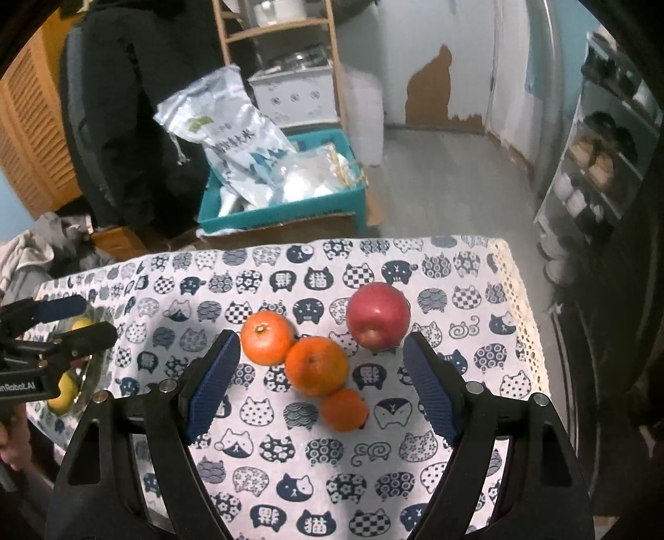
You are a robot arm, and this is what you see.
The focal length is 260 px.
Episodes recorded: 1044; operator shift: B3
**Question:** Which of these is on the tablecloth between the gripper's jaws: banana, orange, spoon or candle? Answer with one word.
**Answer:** Orange

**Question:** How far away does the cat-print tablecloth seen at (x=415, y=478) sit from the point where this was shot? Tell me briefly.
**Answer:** The cat-print tablecloth seen at (x=415, y=478) sits 7.4 in from the camera.

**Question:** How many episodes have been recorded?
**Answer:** 1044 episodes

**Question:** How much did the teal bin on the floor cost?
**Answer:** The photo can't show what the teal bin cost.

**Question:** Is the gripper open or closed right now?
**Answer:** The gripper is open, with a wide gap between its jaws.

